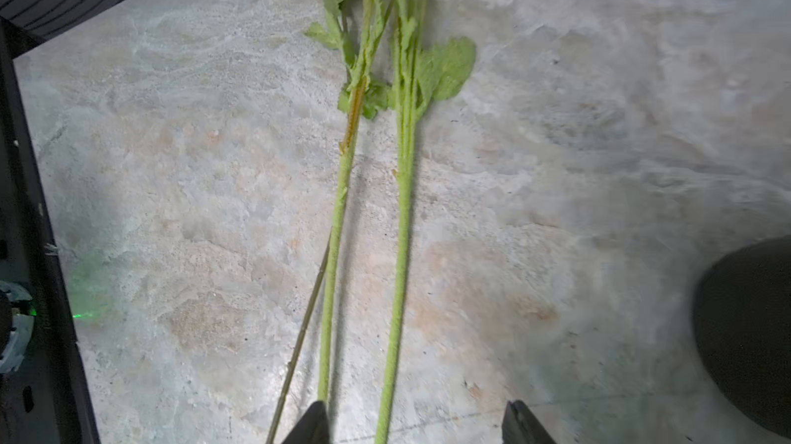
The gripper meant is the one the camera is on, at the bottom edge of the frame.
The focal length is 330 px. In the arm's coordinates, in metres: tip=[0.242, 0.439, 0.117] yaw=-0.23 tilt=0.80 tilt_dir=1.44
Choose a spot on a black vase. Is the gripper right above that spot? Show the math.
Black vase: at (787, 297)
Going straight down, the gripper lands at: (431, 385)
Gap right in the picture: about 0.163 m
Gap up in the picture: about 0.040 m
Picture right, in the arm's axes = (cos(yaw), sin(yaw)) = (cos(-0.23), sin(-0.23)) = (0.974, -0.228)
Picture up, in the arm's axes = (-sin(yaw), cos(yaw)) = (0.228, 0.974)
Move = gap right * picture right + gap up * picture up = 0.163 * (0.974, -0.228) + 0.040 * (0.228, 0.974) = (0.168, 0.002) m
Target = tip + move = (0.242, 0.439) + (0.168, 0.002) = (0.410, 0.441) m
Distance to move = sqrt(0.168^2 + 0.002^2) = 0.168 m
Lined up (within 0.02 m)? 0.168 >= 0.02, so no
